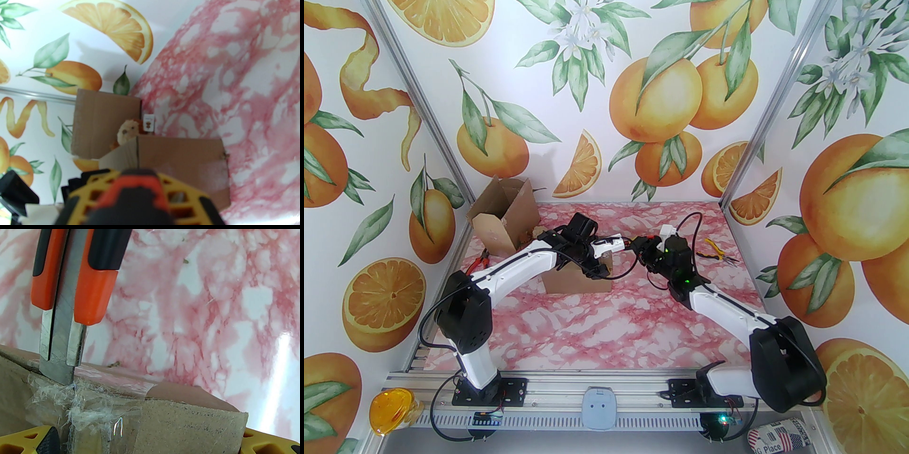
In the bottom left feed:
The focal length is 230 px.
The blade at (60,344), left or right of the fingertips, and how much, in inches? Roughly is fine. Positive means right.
-1
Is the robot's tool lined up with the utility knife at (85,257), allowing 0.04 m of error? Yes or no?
no
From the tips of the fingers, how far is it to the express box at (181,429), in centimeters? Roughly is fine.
3
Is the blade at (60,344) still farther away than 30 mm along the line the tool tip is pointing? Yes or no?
no
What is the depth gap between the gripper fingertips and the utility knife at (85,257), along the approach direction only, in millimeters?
9
